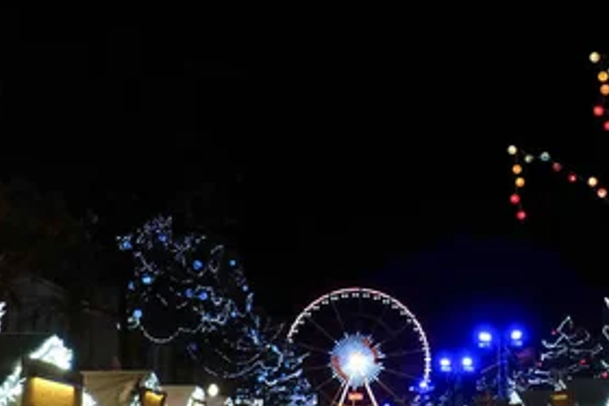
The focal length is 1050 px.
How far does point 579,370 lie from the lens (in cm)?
5956

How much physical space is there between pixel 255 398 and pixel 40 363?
49.3m

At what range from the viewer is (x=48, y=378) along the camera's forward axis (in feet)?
33.5

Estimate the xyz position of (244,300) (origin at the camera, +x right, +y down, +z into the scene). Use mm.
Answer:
(-2891, 4785, 51865)

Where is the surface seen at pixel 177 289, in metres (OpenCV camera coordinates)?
(-4.68, 3.22, 39.48)

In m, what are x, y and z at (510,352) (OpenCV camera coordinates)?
(14.08, 10.29, 71.49)

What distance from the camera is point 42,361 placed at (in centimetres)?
980

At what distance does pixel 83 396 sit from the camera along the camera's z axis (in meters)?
11.5

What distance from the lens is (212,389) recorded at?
95.4 ft

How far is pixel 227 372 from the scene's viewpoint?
53130 mm

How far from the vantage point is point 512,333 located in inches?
2617

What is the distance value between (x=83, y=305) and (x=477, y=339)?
4296 cm

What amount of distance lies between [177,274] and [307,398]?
124 ft

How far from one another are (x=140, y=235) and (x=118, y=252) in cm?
181

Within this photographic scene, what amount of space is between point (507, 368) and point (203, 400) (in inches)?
1946

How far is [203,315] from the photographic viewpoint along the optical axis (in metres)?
41.1

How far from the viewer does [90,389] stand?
1574cm

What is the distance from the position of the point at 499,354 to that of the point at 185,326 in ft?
109
